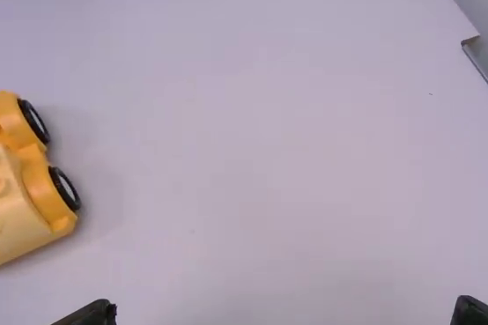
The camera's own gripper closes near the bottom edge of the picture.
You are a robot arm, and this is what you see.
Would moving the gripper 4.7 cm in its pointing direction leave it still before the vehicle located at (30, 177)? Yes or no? Yes
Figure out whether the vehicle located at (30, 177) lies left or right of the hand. left
